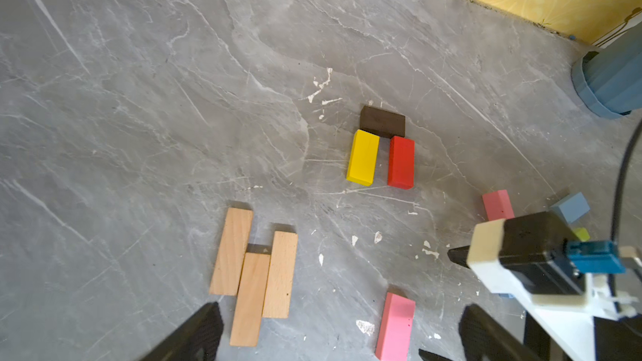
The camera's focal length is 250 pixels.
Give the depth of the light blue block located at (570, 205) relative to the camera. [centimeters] 37.9 centimeters.
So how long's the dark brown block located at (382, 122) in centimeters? 6.4 centimeters.
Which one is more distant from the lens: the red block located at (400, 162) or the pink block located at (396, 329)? The red block.
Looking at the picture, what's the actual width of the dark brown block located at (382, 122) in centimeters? 3.6 centimeters.
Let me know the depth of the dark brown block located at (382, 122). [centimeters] 33.0 centimeters.
